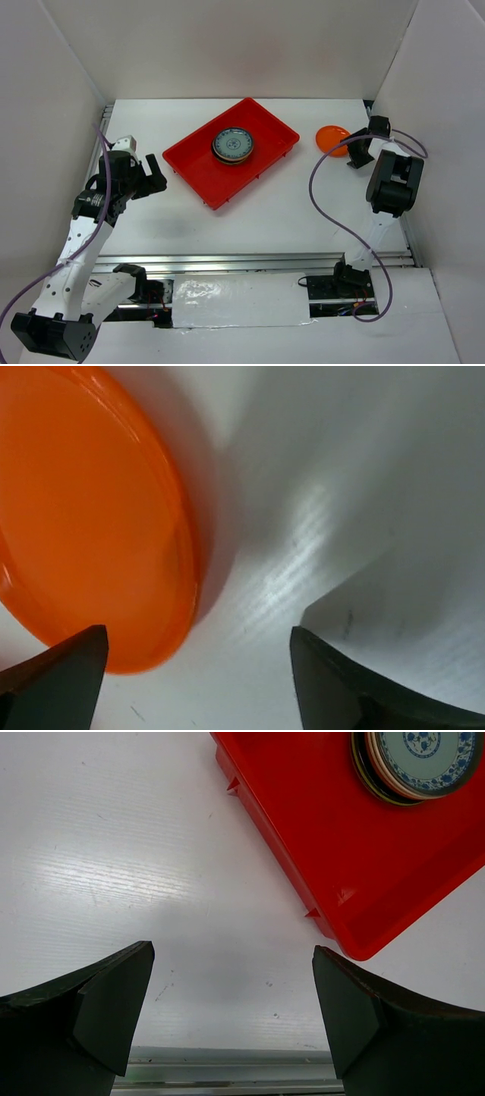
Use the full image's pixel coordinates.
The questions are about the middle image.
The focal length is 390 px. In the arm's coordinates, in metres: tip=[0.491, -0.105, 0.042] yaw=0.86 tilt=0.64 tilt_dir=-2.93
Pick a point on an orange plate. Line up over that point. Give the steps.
Orange plate: pixel (63, 517)
Going straight down, the gripper lands at: (226, 607)
Gap right in the image ≈ -0.086 m
Gap up in the image ≈ 0.028 m
Image right, in the arm's axes = (cos(yaw), sin(yaw)) = (cos(0.86), sin(0.86)) = (0.652, 0.758)
Image up, in the arm's axes = (-sin(yaw), cos(yaw)) = (-0.758, 0.652)
Move = gap right × image right + gap up × image up = -0.086 × (0.652, 0.758) + 0.028 × (-0.758, 0.652) = (-0.077, -0.047) m
Goal = tip + move = (0.491, -0.105) + (-0.077, -0.047) = (0.414, -0.152) m
Length of the move = √((-0.077)² + (-0.047)²) = 0.090 m
Lined up before the move (within 0.02 m)? 0.090 ≥ 0.02, so no
